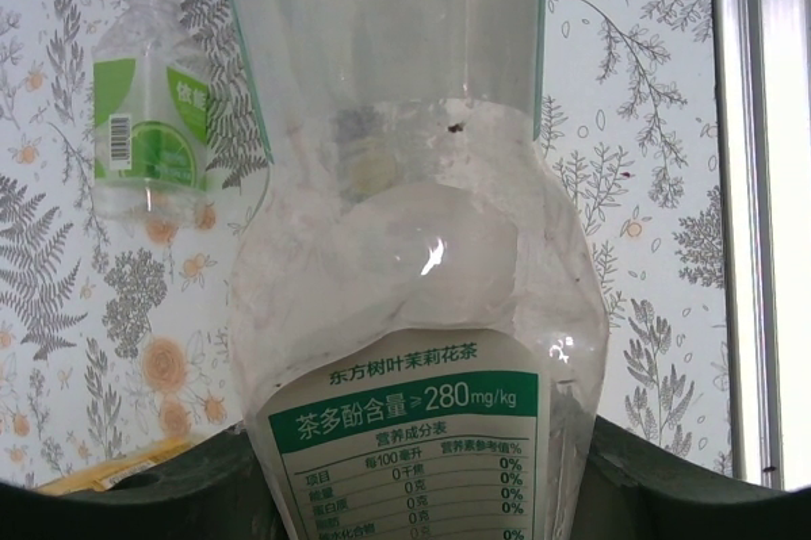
(1) Should a planner that only sees the right half of the picture be able to grasp the bottle @ (152, 99)?
Solution: No
(2) If the bottle @ (152, 99) were slid straight up to the top edge of the photo, would it still be in the right half?
Solution: No
